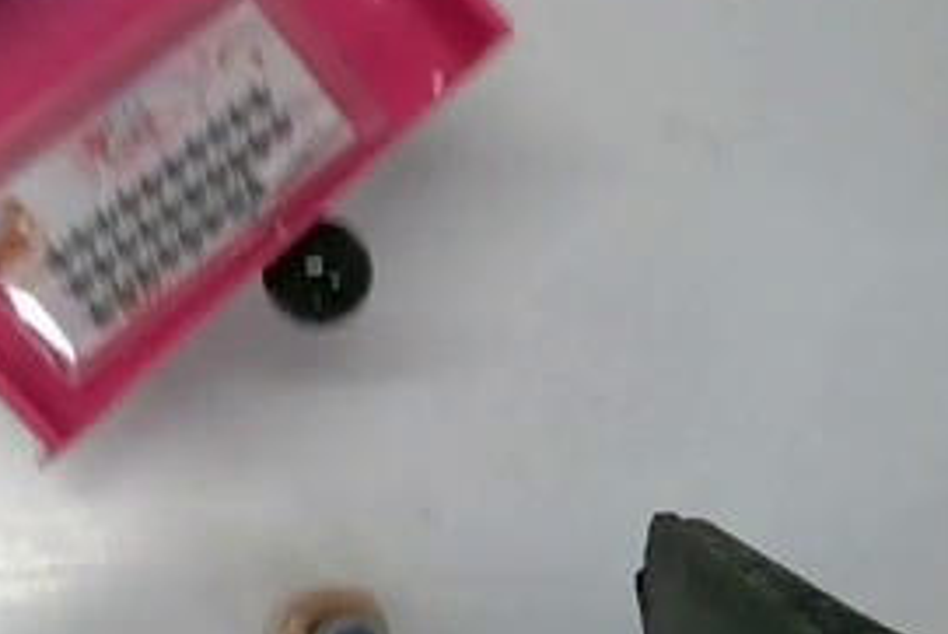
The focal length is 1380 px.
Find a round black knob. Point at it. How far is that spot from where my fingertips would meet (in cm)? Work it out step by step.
Where the fingertips would meet: at (262, 535), depth ≈ 14.9 cm
Round black knob: at (323, 278), depth ≈ 36.6 cm
Ahead = object depth - fingertip depth = 36.6 - 14.9 = 21.7 cm
Right of the fingertips ≈ 0.7 cm
Down from the fingertips ≈ -4.4 cm
Straight-line distance = sqrt(ahead^2 + right^2 + down^2) = sqrt(21.7^2 + 0.7^2 + (-4.4)^2) = 22.2 cm
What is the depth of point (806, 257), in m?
0.539
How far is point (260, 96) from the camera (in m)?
0.390
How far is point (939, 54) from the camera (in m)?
0.562
